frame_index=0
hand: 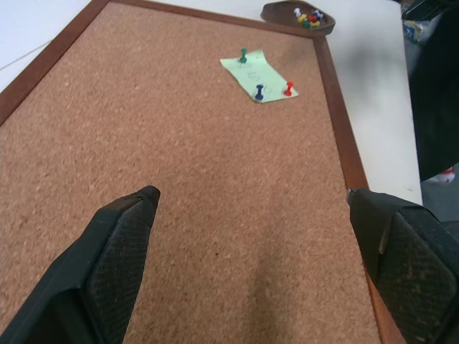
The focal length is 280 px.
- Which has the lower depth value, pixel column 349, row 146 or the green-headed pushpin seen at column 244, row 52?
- pixel column 349, row 146
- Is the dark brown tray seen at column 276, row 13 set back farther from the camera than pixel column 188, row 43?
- yes
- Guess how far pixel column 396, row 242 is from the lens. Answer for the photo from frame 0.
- around 7.2 cm
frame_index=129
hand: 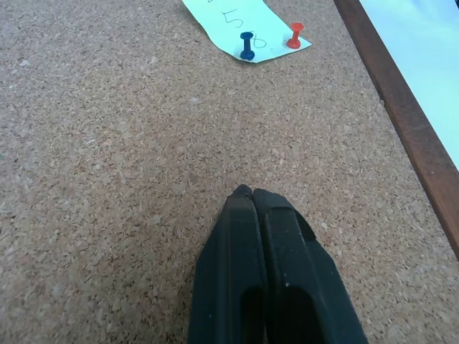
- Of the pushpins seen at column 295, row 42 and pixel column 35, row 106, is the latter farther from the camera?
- no
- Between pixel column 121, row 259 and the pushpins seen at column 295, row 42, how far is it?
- around 14.3 cm
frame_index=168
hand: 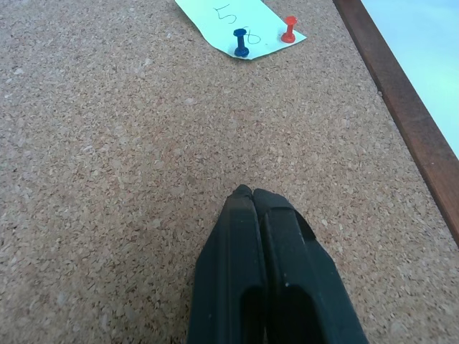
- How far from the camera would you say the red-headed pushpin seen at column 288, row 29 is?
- around 15.5 cm
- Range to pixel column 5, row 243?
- around 9.2 cm
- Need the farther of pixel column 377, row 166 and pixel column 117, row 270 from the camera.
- pixel column 377, row 166
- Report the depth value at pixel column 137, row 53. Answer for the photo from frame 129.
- around 14.6 cm
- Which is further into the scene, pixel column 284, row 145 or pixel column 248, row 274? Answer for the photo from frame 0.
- pixel column 284, row 145
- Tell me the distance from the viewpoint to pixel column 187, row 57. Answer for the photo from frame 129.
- around 14.8 cm
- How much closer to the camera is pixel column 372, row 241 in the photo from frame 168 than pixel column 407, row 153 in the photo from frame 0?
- 15.0 cm
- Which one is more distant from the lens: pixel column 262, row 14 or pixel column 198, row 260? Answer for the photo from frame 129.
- pixel column 262, row 14
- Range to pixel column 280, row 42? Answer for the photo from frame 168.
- around 15.9 cm
